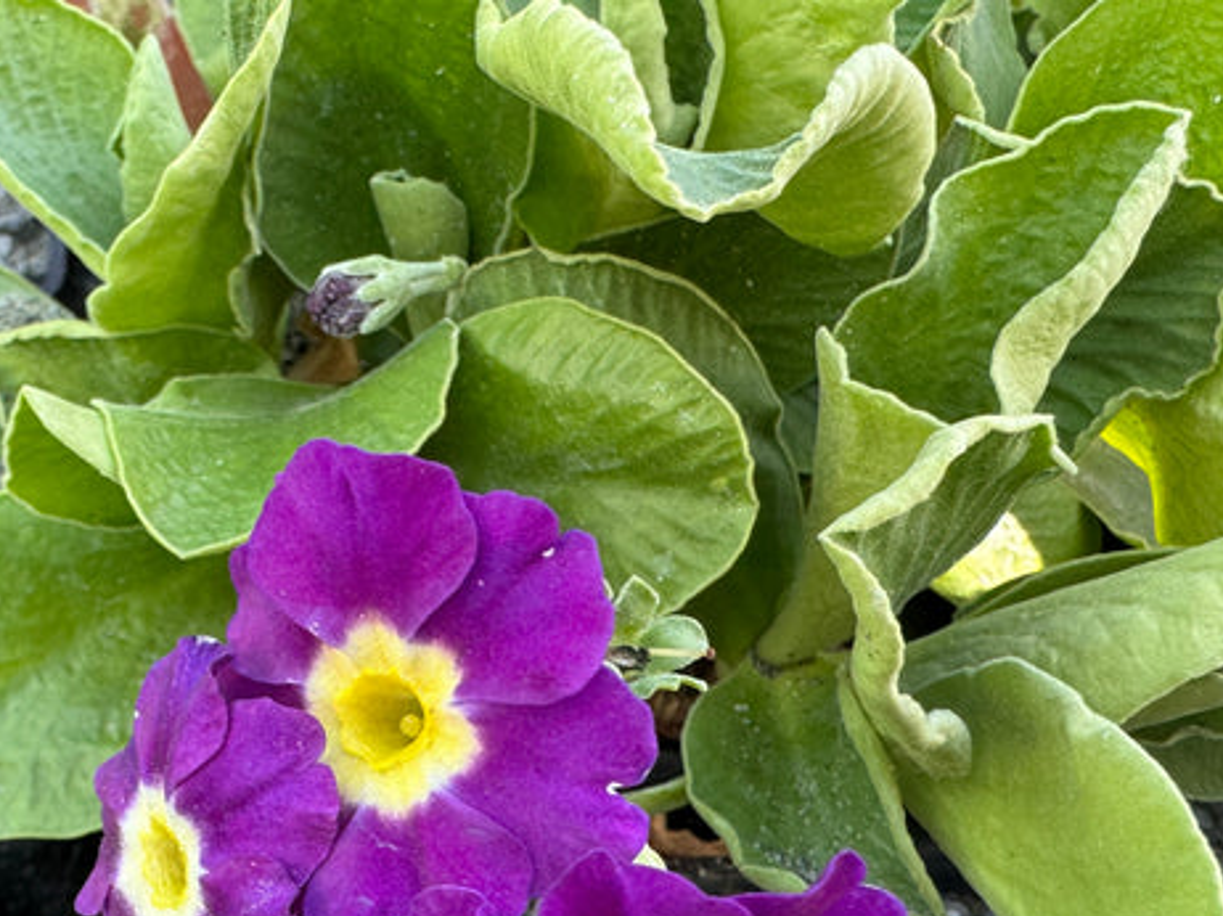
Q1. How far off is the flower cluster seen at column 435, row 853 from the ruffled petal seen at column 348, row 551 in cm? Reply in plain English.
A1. roughly 2 centimetres

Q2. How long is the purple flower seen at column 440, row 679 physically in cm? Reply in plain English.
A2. Approximately 3 centimetres.

